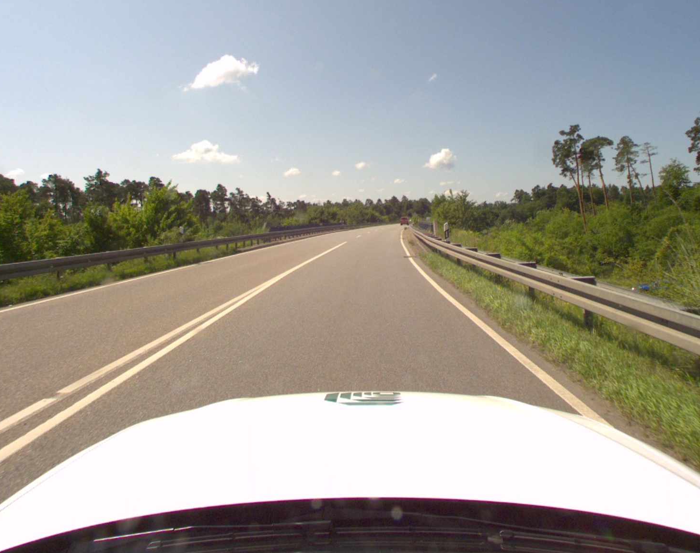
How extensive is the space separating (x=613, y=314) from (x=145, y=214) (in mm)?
27378

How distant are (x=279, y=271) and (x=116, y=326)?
6988 mm

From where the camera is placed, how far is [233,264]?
16.4 metres

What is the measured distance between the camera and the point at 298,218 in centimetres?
7630

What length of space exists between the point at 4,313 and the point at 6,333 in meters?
1.91

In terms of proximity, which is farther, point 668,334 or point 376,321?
point 376,321

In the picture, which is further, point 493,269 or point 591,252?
point 591,252

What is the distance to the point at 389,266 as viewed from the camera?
1471 centimetres

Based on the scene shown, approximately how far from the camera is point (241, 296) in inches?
375

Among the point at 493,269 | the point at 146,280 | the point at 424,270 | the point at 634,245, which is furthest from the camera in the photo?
the point at 634,245

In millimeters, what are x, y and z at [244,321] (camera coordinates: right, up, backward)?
(-1593, -653, -7179)

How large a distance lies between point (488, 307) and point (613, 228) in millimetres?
66492

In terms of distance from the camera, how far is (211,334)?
21.2ft

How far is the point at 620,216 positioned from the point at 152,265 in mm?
71974

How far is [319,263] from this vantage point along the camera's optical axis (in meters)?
15.9

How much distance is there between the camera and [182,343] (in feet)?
19.6

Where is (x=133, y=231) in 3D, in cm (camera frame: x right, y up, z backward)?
(-1229, 256, -2641)

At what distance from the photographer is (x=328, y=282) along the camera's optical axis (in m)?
11.3

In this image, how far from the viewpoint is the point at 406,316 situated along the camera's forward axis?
24.3 feet

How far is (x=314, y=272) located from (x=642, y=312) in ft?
32.5

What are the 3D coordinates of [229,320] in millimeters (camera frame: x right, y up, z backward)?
(-1826, -636, -7189)

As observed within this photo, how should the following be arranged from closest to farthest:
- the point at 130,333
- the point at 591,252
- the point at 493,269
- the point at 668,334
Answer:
the point at 668,334 → the point at 130,333 → the point at 493,269 → the point at 591,252

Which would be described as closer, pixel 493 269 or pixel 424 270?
pixel 493 269
